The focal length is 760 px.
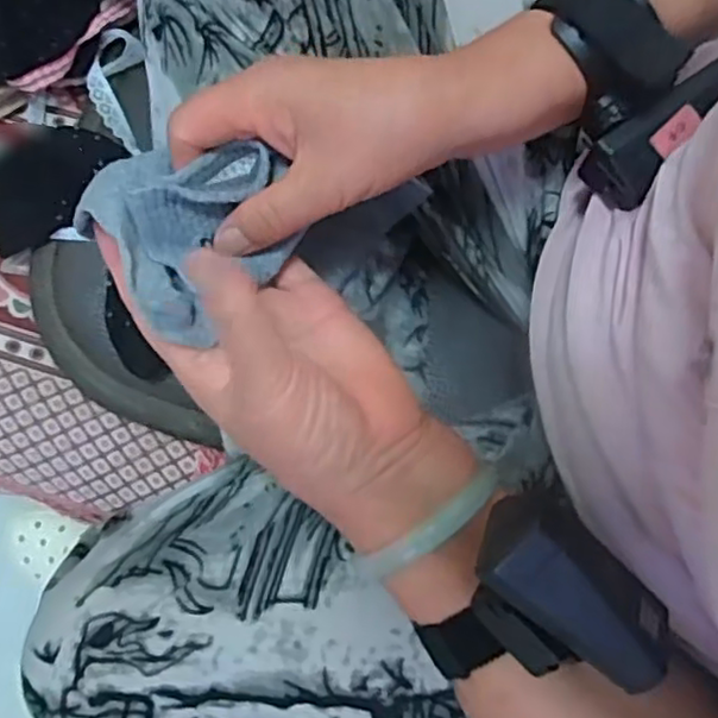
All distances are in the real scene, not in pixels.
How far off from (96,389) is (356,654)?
23.2cm

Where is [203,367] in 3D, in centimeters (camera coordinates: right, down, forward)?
(-6.5, 0.3, 31.5)

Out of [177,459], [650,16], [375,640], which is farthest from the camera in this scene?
[177,459]

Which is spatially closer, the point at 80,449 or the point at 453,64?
the point at 453,64

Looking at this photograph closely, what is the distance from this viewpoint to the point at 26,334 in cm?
48.0

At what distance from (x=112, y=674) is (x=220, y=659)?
0.176 ft

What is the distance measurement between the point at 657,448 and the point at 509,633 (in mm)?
83

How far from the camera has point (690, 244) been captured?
26.6 centimetres

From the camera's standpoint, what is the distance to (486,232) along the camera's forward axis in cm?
42.0

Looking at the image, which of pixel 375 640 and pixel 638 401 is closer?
pixel 638 401

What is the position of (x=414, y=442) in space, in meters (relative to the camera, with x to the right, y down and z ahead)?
(0.021, 0.032, 0.318)

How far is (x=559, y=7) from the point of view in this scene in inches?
11.98

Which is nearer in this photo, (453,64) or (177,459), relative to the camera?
(453,64)

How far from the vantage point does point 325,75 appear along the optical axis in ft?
0.981

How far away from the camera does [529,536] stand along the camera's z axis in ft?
0.866

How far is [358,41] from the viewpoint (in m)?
0.383

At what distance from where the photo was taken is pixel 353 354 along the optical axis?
0.334 meters

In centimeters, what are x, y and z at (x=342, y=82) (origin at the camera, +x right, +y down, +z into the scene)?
(-0.7, -11.2, 29.8)

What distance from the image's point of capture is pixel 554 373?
1.172ft

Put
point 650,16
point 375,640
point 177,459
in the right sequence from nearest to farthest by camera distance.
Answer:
point 650,16
point 375,640
point 177,459

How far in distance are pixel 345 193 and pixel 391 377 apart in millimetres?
81

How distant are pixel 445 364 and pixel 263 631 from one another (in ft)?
0.655
